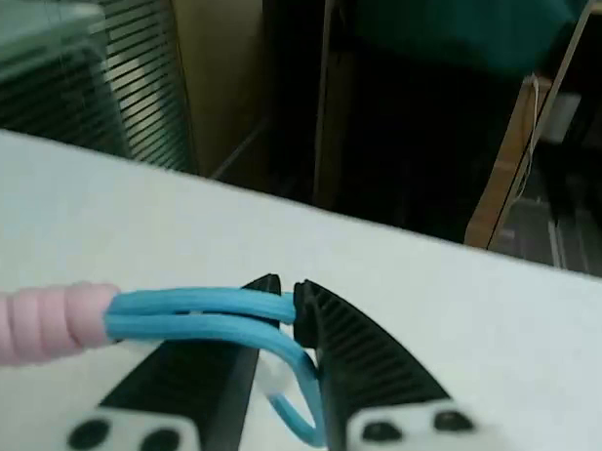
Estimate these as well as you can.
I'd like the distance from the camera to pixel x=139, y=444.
0.074 m.
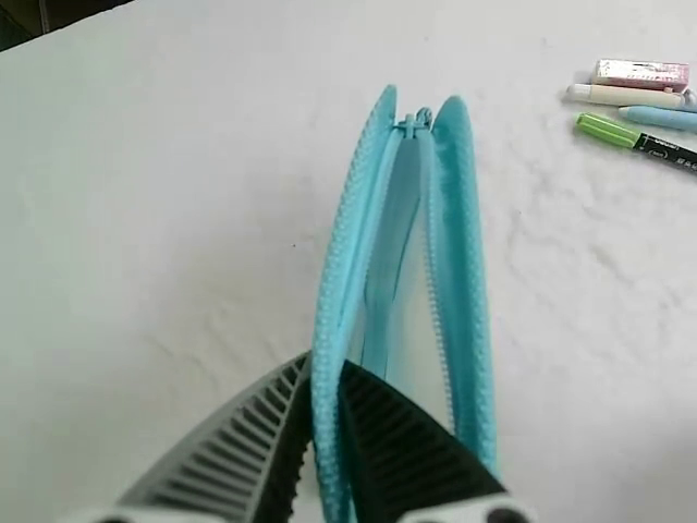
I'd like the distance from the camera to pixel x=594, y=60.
0.367 m.
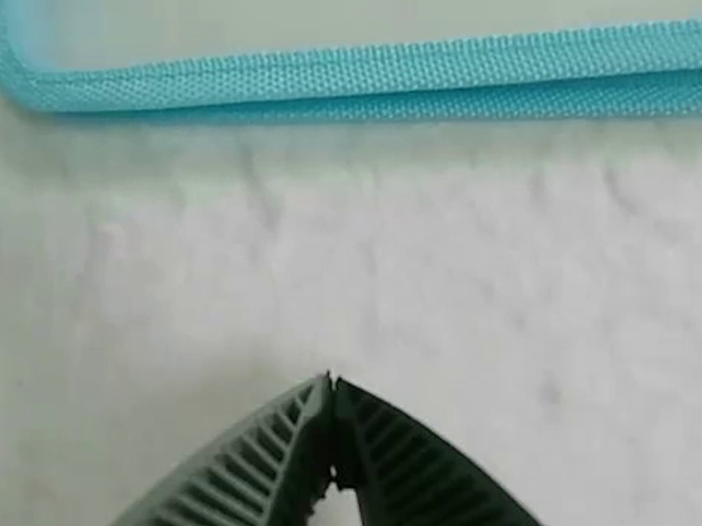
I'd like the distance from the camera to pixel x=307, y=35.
0.176 m.
